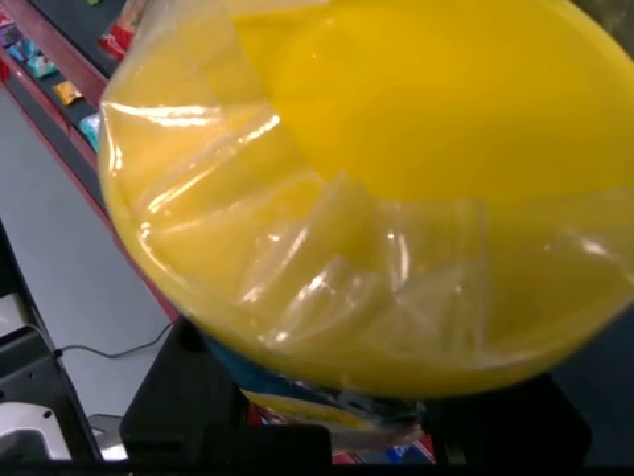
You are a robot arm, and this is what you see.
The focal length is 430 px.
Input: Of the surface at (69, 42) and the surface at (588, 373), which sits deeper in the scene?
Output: The surface at (69, 42).
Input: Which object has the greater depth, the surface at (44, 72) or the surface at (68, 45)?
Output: The surface at (44, 72).
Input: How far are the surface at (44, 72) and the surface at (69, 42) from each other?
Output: 757 millimeters.
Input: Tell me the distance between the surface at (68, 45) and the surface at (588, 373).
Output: 614 millimeters.
